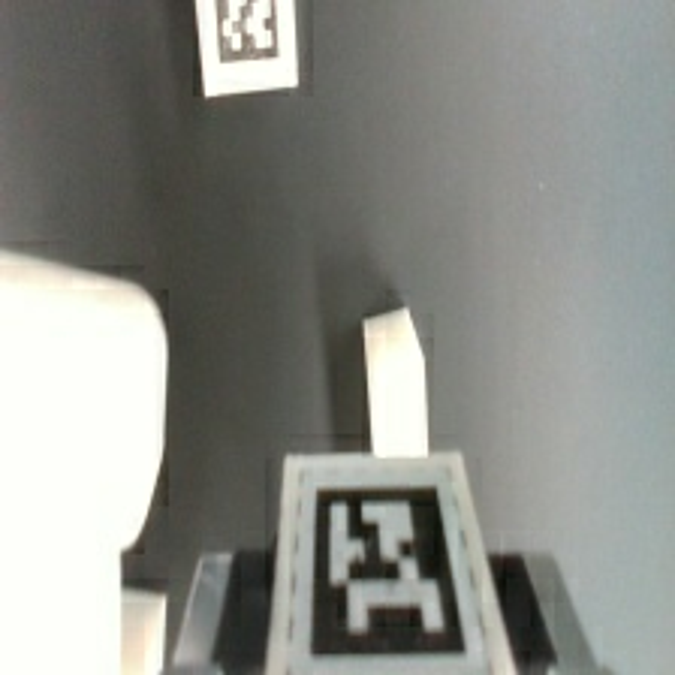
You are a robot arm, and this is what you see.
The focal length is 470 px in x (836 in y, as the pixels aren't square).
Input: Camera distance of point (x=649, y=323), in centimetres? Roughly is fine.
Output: 22 centimetres
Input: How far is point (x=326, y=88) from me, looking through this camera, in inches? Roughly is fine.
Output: 7 inches
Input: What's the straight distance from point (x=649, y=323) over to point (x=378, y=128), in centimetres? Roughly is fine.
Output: 14 centimetres
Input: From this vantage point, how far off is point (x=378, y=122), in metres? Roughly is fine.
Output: 0.19 metres
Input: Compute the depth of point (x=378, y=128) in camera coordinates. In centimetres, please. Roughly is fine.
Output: 19 centimetres
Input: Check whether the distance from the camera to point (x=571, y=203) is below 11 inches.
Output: yes
